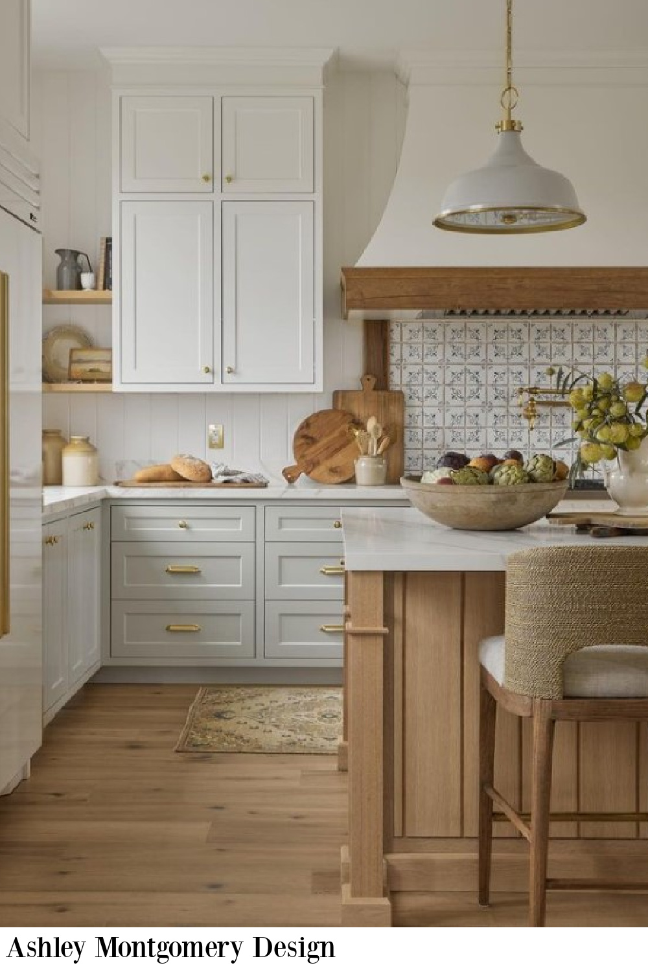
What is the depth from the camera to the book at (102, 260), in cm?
482.8
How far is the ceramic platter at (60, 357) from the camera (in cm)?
496.1
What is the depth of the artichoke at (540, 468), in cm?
246.9
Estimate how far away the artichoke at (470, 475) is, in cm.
247.3
